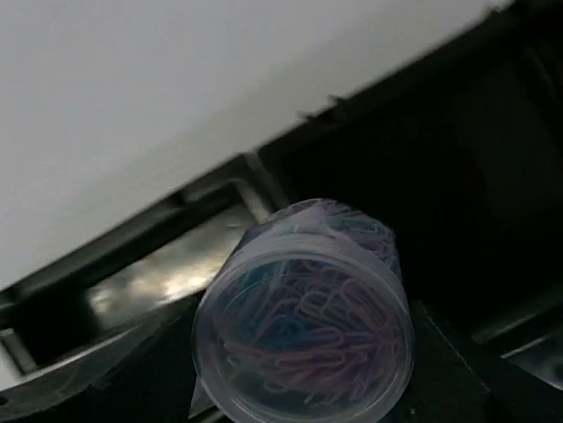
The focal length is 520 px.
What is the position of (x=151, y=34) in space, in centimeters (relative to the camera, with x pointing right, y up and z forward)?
(-7.4, 10.2, 31.3)

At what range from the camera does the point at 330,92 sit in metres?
0.30

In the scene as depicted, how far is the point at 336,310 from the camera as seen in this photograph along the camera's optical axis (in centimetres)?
13.7

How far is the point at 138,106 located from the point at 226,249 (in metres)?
0.10

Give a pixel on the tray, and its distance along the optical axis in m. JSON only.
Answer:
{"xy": [508, 183], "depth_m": 0.279}

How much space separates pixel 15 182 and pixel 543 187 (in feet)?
1.01

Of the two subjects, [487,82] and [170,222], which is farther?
[487,82]

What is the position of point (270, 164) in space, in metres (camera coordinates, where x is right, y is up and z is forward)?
(-0.004, 0.020, 0.222)

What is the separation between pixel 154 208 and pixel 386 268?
0.12m

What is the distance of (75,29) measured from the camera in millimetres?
319

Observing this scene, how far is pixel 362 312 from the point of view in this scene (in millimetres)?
136

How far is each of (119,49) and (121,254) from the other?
137 millimetres

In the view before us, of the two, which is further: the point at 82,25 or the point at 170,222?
the point at 82,25

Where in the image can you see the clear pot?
[301, 323]

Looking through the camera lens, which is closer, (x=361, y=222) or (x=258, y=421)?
(x=258, y=421)

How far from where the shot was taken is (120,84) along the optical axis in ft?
1.03

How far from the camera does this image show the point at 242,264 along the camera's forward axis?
5.41 inches

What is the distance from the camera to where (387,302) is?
0.435 feet

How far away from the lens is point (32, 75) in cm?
32.3
